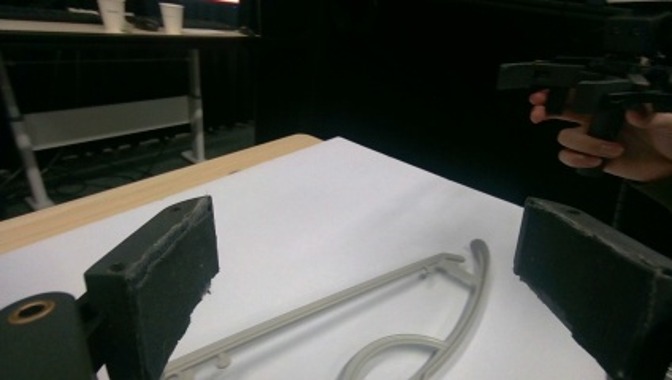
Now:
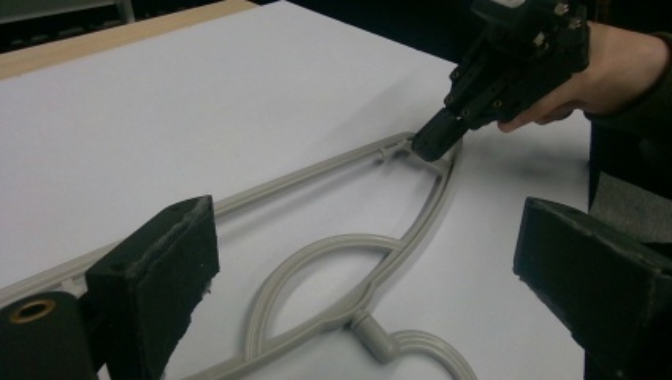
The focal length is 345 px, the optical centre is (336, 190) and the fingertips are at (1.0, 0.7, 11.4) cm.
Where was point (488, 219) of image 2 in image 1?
[519, 325]
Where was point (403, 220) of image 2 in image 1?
[445, 325]
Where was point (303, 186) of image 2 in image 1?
[363, 295]
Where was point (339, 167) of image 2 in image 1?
[391, 281]
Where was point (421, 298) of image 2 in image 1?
out of view
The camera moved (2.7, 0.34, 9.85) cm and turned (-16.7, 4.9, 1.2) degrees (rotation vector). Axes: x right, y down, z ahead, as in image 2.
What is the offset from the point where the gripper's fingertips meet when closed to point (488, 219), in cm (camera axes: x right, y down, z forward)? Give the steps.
Same point in image 1: (519, 325)
Lens distortion: small, but the parallax is too slight for a reliable depth
Estimated depth ≈ 28.3 cm
Right of the camera = (x - centre x) · depth / focal length = (488 - 336) · 28.3 / 345 = 12.5 cm
Down from the camera = (y - centre y) · depth / focal length = (219 - 190) · 28.3 / 345 = 2.4 cm
From the fingertips = (right, down, depth) - fingertips = (12.5, 2.4, 28.3) - (1.0, 0.7, 11.4) = (11.5, 1.7, 16.9) cm
Between the fingers? no
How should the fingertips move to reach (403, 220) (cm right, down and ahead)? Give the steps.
Same point in image 1: (445, 325)
Lens distortion: small
Without the rotation = (445, 325) rotated by (16.7, -4.9, -1.2) degrees = (409, 215)
Disparity in x = 409 - 403 = 6 px, too small to triangulate
Estimated depth ≈ 27.0 cm
Right of the camera = (x - centre x) · depth / focal length = (403 - 336) · 27.0 / 345 = 5.2 cm
Down from the camera = (y - centre y) · depth / focal length = (220 - 190) · 27.0 / 345 = 2.3 cm
From the fingertips = (right, down, depth) - fingertips = (5.2, 2.3, 27.0) - (1.0, 0.7, 11.4) = (4.2, 1.6, 15.6) cm
Between the fingers? no
